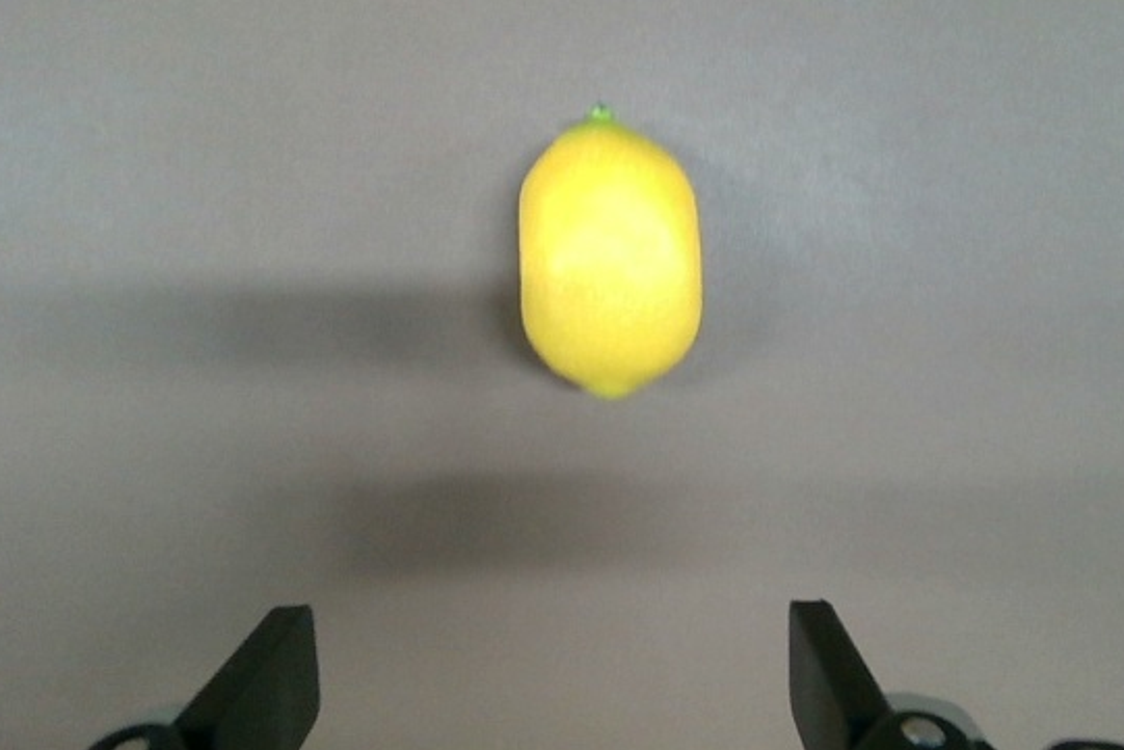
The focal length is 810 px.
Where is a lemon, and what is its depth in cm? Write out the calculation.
Location: (609, 219)
Edges: (610, 115), (610, 397)
Apparent span = 397 − 115 = 282 px
True span ≈ 8.3 cm
Depth = focal length × true span / apparent span = 810 × 8.3 / 282 = 23.8 cm
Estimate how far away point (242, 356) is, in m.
0.279
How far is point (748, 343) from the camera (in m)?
0.283
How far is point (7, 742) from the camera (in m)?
0.289
